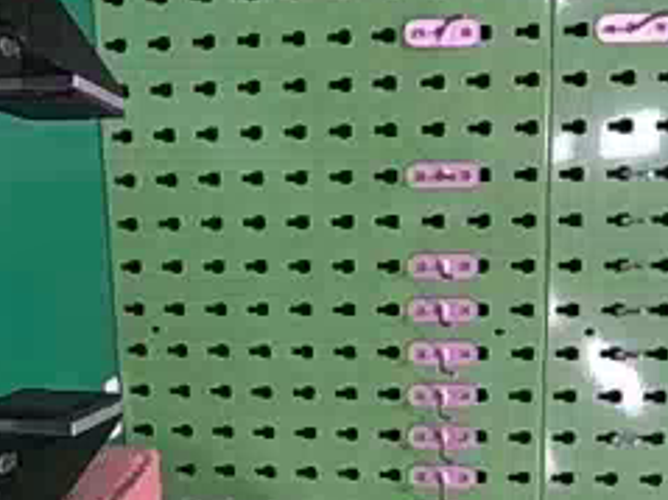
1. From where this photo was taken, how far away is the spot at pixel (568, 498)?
The spot at pixel (568, 498) sits about 0.686 m away.
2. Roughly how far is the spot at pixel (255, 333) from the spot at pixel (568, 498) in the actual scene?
Roughly 0.416 m in a straight line.
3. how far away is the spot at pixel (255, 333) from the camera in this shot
Roughly 0.715 m.
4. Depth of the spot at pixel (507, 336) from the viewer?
About 0.672 m.
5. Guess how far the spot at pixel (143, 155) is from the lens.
The depth is 0.706 m.
